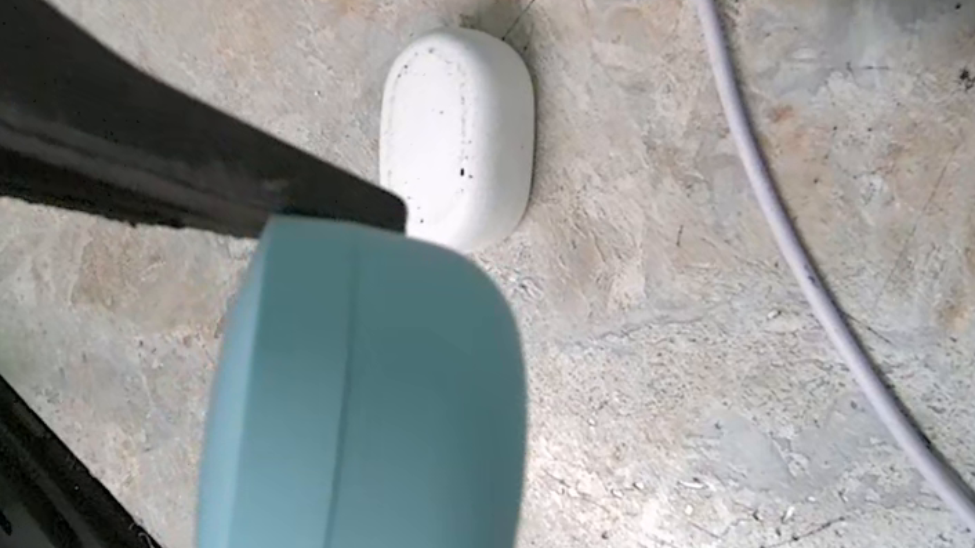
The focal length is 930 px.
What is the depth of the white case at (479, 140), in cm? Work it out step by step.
Physical size ≈ 4.3 cm
Endpoints: (379, 140), (535, 140)
Size in the image = 535 - 379 = 156 px
Distance = focal length · physical size / size in the image = 930 · 4.3 / 156 = 25.6 cm
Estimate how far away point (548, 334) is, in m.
0.262
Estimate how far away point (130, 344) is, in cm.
37.5
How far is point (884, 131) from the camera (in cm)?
21.0
